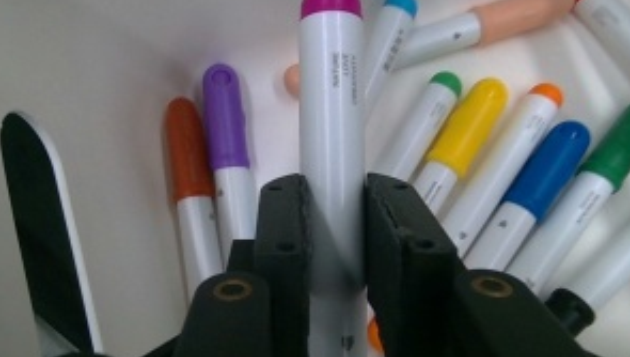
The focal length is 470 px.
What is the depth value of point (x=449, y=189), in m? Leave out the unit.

0.204

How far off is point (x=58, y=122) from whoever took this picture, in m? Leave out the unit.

0.116

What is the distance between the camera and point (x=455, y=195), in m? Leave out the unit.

0.206

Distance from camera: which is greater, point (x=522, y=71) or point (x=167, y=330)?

point (x=522, y=71)

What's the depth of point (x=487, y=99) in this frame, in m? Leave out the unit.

0.207

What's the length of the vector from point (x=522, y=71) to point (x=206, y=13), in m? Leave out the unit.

0.144

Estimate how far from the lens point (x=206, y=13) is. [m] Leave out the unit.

0.159

